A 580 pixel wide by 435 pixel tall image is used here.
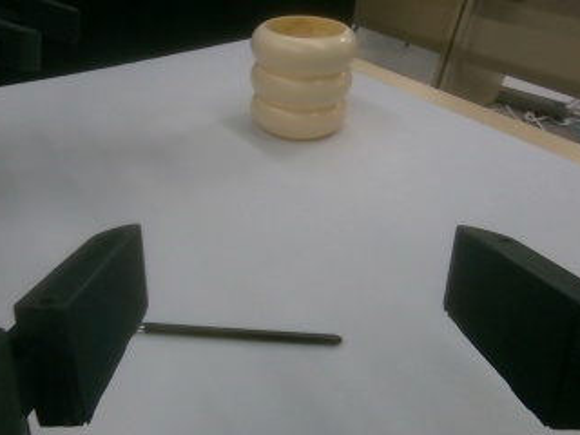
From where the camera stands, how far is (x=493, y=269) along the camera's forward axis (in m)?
0.086

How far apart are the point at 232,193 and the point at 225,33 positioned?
47.5 centimetres

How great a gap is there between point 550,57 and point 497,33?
0.195 m

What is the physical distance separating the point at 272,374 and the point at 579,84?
163.4 centimetres

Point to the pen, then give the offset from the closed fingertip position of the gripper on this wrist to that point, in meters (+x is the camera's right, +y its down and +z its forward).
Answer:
(238, 332), offset (-0.030, 0.058, 0.112)

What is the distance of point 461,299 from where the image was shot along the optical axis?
0.095 meters

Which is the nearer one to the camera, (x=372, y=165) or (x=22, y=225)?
(x=22, y=225)

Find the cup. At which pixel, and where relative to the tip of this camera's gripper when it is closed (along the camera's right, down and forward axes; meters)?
[303,77], offset (0.012, -0.136, 0.245)

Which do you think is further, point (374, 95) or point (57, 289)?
point (374, 95)

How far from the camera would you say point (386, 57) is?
2.337m

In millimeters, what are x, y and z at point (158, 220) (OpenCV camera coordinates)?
(-102, 2, 297)

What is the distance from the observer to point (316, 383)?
209 mm

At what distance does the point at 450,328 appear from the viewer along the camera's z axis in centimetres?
24.5

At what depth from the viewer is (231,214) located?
30.9 centimetres

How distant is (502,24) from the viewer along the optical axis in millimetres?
1472

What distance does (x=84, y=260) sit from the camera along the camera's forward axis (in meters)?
0.076

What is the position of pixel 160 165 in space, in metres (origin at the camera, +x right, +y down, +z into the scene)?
(-0.119, -0.047, 0.352)

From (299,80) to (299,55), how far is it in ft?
0.075

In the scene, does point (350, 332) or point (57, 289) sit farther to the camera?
point (350, 332)
